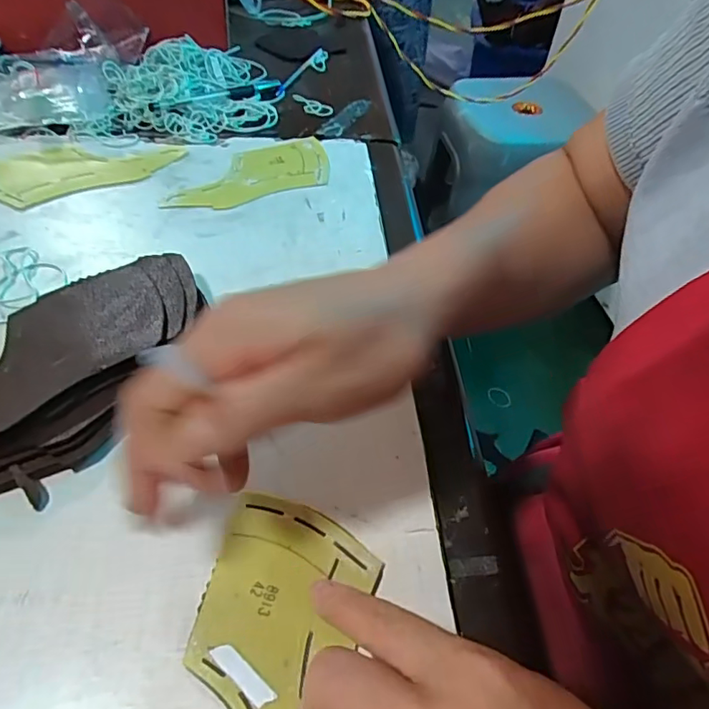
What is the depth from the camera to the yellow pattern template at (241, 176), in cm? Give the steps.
Edges: (159, 205), (328, 162)
Physical size parallel to the image plane ~ 14.5 cm
Apparent size = sqrt((328 - 159)**2 + (205 - 162)**2) = 174 px
Focal length ~ 540 px
Depth = focal length * physical size / apparent size = 540 * 14.5 / 174 = 45.0 cm
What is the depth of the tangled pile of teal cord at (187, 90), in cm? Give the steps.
Edges: (106, 82), (279, 99)
Physical size parallel to the image plane ~ 16.7 cm
Apparent size = sqrt((279 - 106)**2 + (99 - 82)**2) = 174 px
Depth = focal length * physical size / apparent size = 540 * 16.7 / 174 = 51.8 cm
